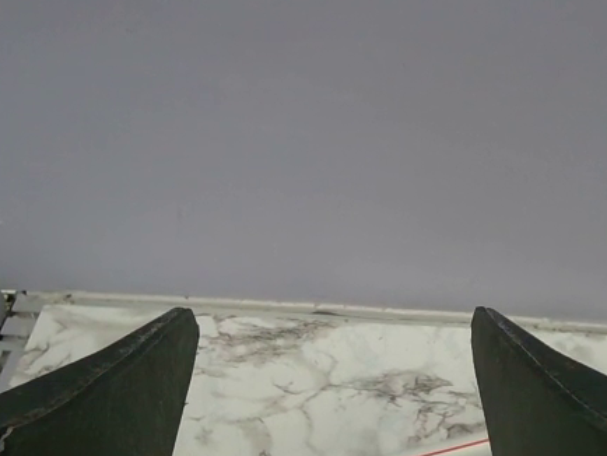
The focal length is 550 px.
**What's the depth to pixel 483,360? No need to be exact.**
~13 cm

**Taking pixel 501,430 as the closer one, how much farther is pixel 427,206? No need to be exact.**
~38 cm

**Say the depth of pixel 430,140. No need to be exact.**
~44 cm

